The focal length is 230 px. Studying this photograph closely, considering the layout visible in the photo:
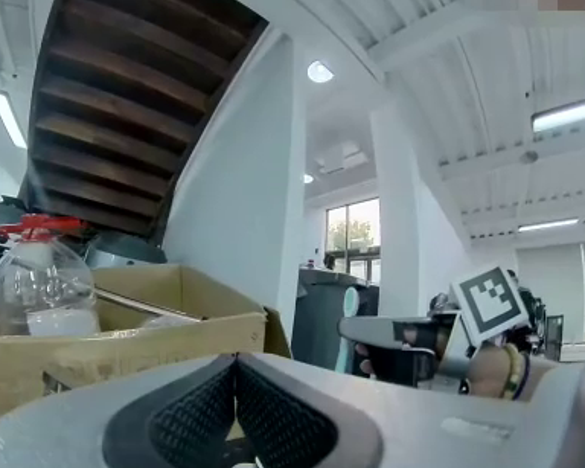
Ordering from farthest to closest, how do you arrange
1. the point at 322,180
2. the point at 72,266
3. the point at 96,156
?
the point at 322,180 > the point at 96,156 > the point at 72,266

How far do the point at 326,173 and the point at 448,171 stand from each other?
384.0cm

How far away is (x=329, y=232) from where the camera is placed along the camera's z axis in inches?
253.10

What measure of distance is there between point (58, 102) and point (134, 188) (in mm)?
916

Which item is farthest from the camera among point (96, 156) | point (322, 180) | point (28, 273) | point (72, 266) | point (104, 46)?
point (322, 180)

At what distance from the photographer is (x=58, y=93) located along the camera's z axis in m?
0.893

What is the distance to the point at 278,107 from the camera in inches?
44.38

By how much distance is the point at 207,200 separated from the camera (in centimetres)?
151.3

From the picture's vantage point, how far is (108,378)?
0.245m

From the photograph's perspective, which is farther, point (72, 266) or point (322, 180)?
point (322, 180)

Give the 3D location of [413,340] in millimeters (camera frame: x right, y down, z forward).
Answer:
(121, 101, 208)

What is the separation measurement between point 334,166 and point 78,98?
575.8 cm

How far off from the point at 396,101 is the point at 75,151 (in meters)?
2.552

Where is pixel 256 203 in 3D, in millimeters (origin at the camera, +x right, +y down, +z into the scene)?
(-164, -143, 1057)

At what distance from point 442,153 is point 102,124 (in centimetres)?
348.6

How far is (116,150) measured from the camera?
1.360 m

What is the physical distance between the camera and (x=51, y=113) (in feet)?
3.210

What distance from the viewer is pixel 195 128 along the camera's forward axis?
1.582 meters

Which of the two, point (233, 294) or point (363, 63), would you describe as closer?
point (233, 294)

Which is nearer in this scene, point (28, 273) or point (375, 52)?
point (28, 273)

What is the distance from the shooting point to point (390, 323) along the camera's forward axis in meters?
0.223

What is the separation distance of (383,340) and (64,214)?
2453 millimetres

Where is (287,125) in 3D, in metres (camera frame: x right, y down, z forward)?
(-0.012, -0.504, 1.028)
